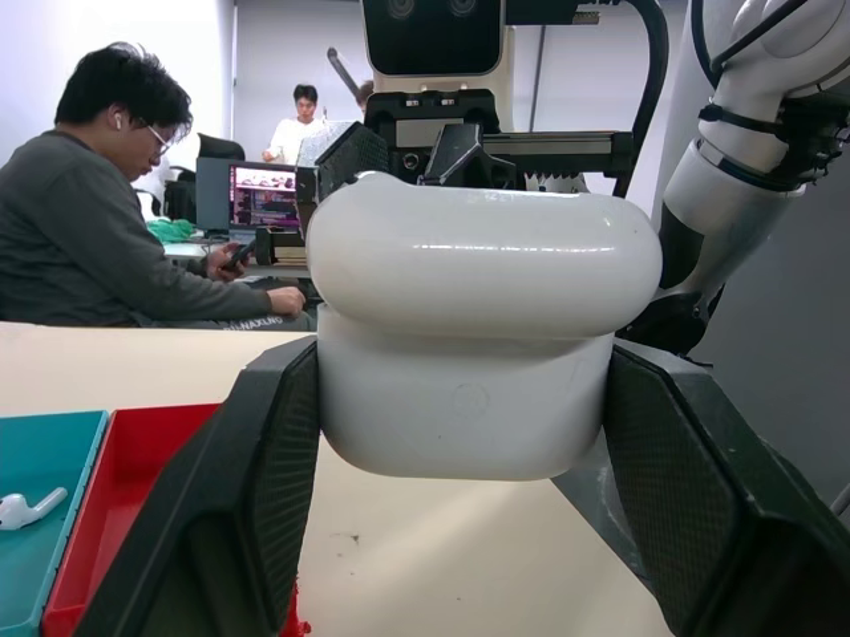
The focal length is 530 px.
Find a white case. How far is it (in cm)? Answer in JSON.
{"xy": [477, 333], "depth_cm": 8.1}
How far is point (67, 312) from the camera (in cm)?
90.6
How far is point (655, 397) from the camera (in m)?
0.08
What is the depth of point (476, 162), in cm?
14.7
